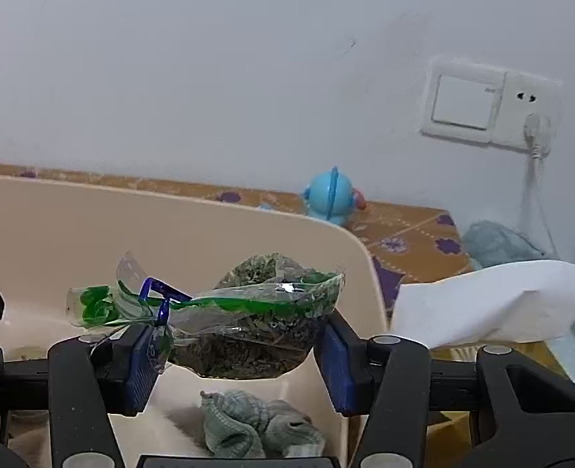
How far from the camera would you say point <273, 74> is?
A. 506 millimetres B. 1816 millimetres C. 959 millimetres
A
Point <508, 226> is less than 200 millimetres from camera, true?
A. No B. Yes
A
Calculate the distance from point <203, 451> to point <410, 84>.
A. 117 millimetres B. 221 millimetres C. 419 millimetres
C
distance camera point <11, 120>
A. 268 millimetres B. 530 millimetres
B
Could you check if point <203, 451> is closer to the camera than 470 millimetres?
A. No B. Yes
B
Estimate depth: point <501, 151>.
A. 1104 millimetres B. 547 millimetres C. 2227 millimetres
B
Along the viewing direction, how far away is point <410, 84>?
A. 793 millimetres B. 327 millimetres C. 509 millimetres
C
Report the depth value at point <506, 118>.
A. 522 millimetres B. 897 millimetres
A
